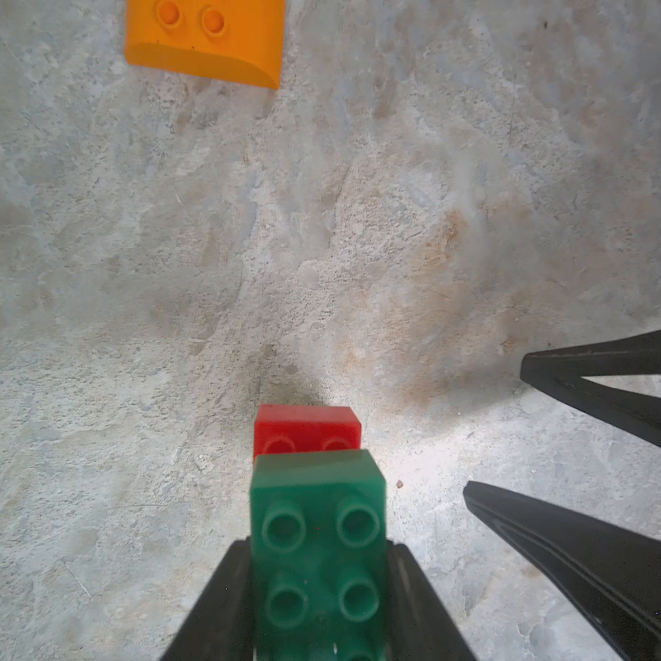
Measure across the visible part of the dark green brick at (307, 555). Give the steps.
True size ≈ 2.8 cm
Edges: (252, 556), (385, 555)
Size in the image = √((385 - 252)² + (556 - 555)²) = 133 px
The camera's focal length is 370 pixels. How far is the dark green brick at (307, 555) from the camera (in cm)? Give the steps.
Depth = focal length × true size / size in the image = 370 × 2.8 / 133 = 7.8 cm
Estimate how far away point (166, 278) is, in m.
0.16
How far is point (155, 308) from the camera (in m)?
0.16
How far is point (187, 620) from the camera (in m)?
0.06
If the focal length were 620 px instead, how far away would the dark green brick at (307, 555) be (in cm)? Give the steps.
Depth = focal length × true size / size in the image = 620 × 2.8 / 133 = 13.1 cm
